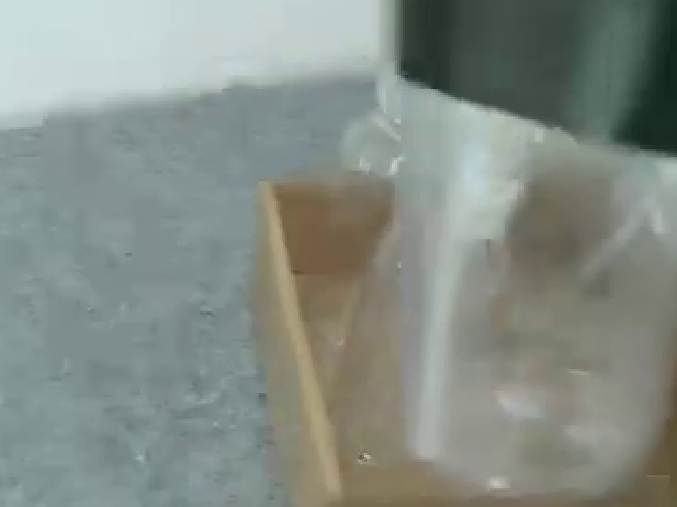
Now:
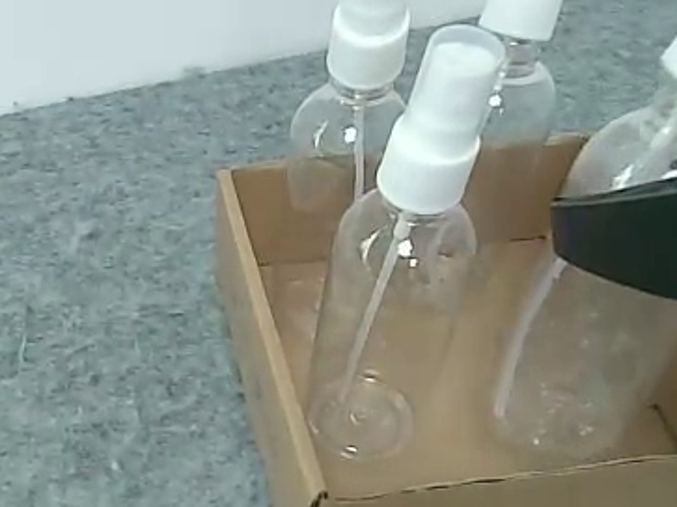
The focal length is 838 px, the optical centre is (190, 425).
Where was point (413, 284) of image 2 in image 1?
moved
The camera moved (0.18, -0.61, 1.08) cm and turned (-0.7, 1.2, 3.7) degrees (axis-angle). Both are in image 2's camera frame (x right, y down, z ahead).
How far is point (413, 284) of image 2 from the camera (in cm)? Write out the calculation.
Same point in image 1: it moved, so can't triangulate
Estimated depth ≈ 26.3 cm
